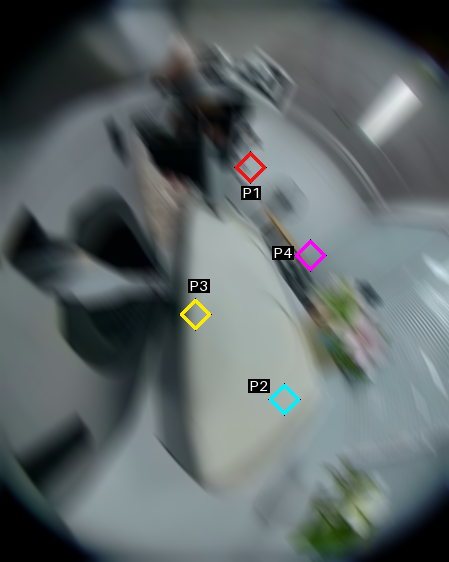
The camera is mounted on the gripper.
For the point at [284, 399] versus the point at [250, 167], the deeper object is the point at [250, 167].
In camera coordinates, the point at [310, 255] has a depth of 2.68 m.
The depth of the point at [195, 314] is 0.07 m.
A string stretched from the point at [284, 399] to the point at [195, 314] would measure 0.08 m.
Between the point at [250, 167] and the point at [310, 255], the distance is 2.61 m.
